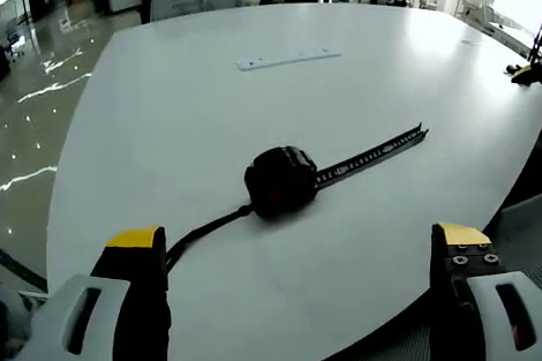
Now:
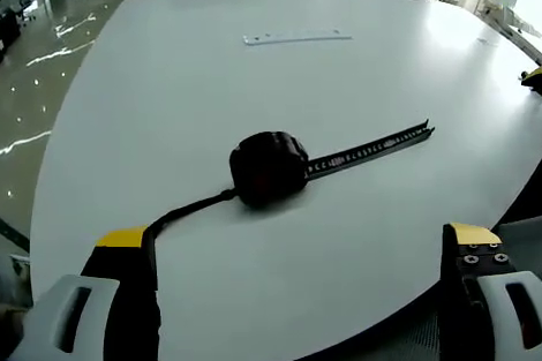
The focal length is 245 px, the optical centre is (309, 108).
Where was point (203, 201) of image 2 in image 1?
[222, 219]
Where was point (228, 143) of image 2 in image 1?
[237, 164]
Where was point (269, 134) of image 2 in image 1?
[279, 149]
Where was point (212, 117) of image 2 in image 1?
[218, 140]
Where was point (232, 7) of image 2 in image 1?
[222, 34]
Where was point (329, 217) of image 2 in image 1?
[340, 222]
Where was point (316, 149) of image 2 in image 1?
[320, 161]
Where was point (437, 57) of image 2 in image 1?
[423, 63]
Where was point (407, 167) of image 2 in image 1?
[407, 169]
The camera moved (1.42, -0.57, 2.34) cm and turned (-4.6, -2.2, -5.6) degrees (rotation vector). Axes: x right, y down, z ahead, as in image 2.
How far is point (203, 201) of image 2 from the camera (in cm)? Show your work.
Match in image 1: (222, 219)
Lens distortion: too large to triangulate
Depth by eye ≈ 25.9 cm
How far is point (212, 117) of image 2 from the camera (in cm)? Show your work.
Match in image 1: (218, 140)
Lens distortion: too large to triangulate
Depth by eye ≈ 35.9 cm
